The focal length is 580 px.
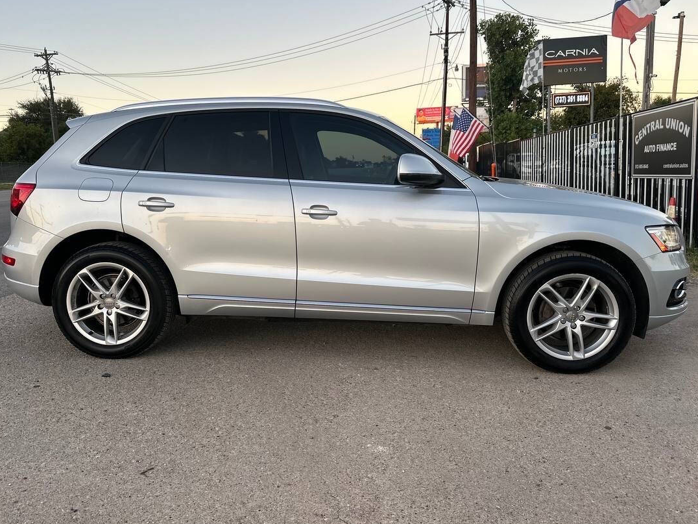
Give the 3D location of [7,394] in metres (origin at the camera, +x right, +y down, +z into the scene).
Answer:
(-2.11, 0.82, 3.55)

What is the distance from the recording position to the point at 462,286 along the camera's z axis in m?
3.87

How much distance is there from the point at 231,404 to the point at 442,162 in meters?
2.11

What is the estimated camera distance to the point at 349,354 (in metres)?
4.30

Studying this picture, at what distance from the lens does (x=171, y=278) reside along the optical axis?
13.4 ft

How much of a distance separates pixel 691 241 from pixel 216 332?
6864 millimetres

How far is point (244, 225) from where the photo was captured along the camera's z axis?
3.89 meters

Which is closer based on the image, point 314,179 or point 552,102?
point 314,179

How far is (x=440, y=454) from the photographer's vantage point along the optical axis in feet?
9.42

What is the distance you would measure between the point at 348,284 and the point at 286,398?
2.80ft

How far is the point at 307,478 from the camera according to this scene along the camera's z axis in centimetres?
265

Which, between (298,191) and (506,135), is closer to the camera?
(298,191)

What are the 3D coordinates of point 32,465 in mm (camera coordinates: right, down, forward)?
(-1503, 964, 2731)

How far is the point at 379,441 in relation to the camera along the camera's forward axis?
3.00 metres

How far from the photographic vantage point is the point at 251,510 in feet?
7.91

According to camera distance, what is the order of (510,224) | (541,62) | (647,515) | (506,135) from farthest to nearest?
(506,135)
(541,62)
(510,224)
(647,515)

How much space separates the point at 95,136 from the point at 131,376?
69.0 inches

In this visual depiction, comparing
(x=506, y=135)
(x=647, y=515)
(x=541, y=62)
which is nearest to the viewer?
(x=647, y=515)

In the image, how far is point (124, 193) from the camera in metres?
3.98

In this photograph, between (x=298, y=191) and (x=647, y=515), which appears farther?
(x=298, y=191)

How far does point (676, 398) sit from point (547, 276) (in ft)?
3.40

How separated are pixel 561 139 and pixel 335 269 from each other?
10655 mm

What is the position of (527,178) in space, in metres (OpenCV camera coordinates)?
(5.28, -2.49, 17.16)
